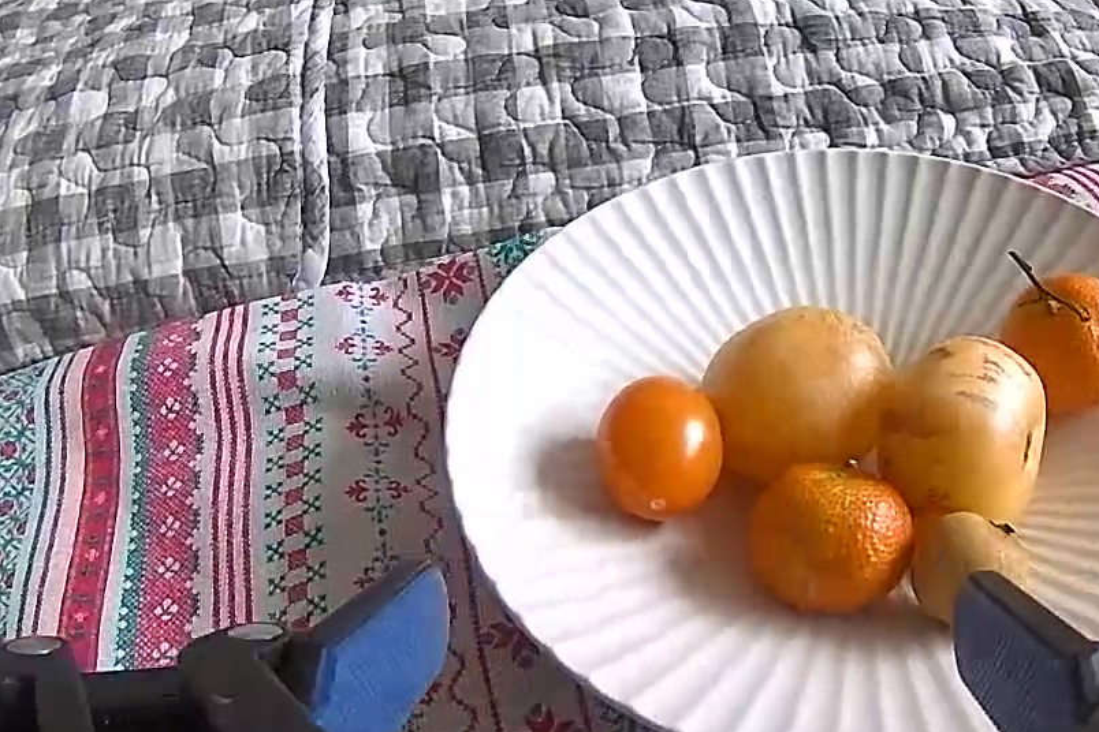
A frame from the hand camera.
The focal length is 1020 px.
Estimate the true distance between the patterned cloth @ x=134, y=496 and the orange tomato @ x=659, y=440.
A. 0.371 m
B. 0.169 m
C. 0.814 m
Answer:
B
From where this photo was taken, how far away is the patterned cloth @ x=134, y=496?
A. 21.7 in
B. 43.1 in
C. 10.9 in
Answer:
C
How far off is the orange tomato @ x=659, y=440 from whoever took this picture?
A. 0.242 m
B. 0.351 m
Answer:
A
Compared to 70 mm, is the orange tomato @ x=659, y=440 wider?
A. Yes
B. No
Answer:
B
